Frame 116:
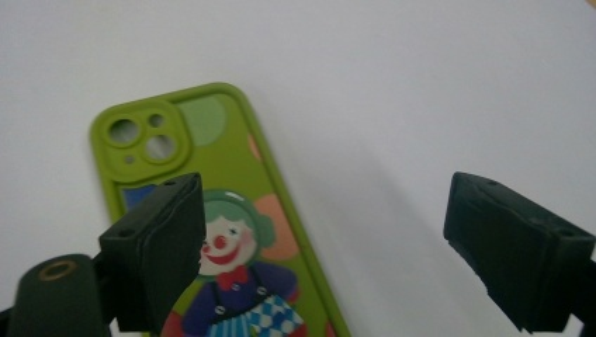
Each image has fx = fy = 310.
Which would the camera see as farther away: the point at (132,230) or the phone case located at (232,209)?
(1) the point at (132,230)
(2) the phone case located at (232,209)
(2)
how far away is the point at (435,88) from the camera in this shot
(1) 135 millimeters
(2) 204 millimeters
(2)
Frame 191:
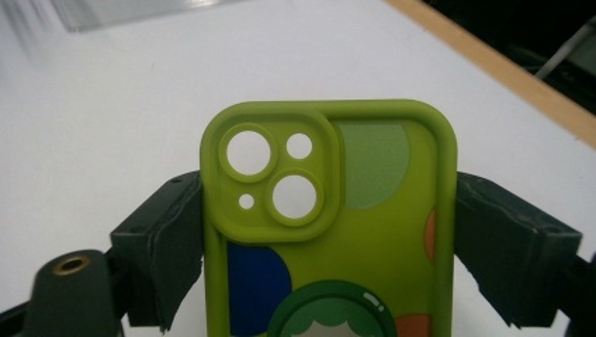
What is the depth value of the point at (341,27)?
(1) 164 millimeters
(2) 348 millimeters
(2)
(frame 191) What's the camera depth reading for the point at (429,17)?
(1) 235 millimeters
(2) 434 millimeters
(2)
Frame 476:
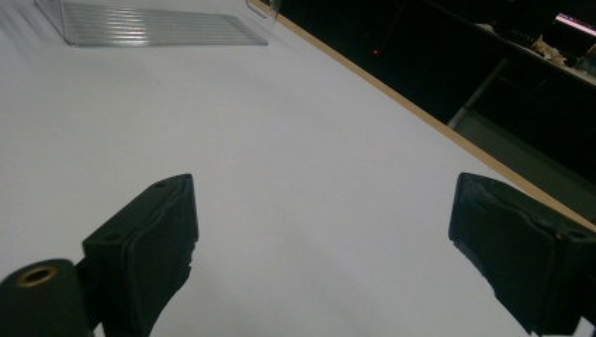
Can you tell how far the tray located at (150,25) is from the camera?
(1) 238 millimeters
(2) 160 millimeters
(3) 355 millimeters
(3)
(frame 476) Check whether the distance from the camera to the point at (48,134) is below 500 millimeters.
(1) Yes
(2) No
(1)
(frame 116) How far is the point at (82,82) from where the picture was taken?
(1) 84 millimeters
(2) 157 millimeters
(2)
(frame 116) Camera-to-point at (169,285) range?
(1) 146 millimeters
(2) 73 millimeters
(2)
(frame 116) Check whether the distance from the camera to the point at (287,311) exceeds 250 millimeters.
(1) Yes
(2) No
(2)
